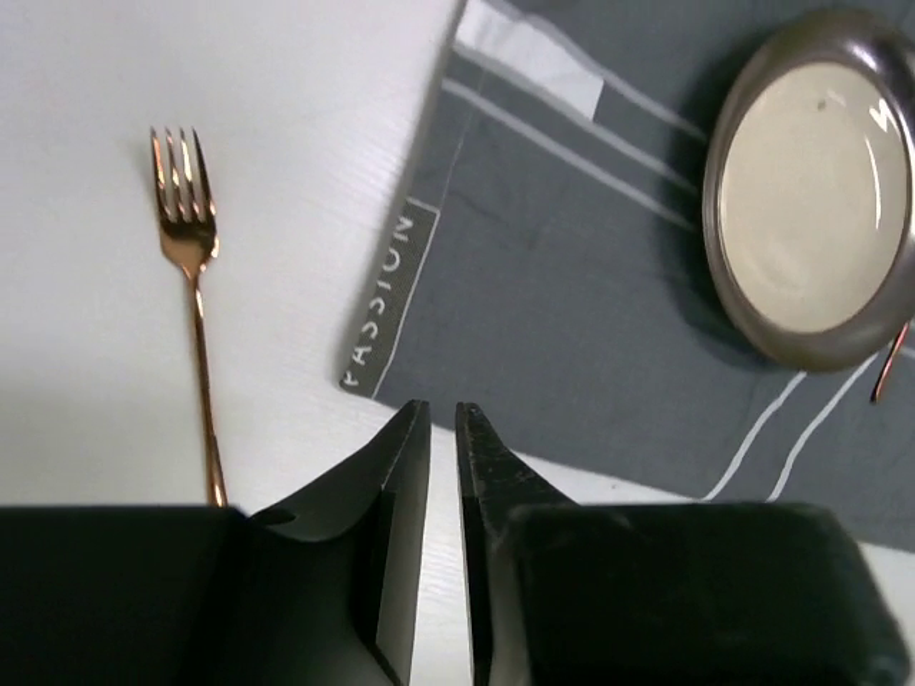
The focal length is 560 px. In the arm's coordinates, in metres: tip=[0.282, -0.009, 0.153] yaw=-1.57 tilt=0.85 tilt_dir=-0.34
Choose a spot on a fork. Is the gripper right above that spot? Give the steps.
Fork: pixel (186, 206)
Spot straight below the gripper: (354, 357)
Error right in the picture ≈ -0.072 m
Error up in the picture ≈ 0.070 m
Picture right, in the arm's axes = (cos(yaw), sin(yaw)) = (cos(-1.57), sin(-1.57)) = (0.001, -1.000)
Picture up, in the arm's axes = (-sin(yaw), cos(yaw)) = (1.000, 0.001)
Move = error right × picture right + error up × picture up = -0.072 × (0.001, -1.000) + 0.070 × (1.000, 0.001) = (0.070, 0.072) m
Target = tip + move = (0.282, -0.009) + (0.070, 0.072) = (0.352, 0.063) m
Length of the move = √(0.070² + 0.072²) = 0.100 m
Lined up (within 0.02 m)? 0.100 ≥ 0.02, so no
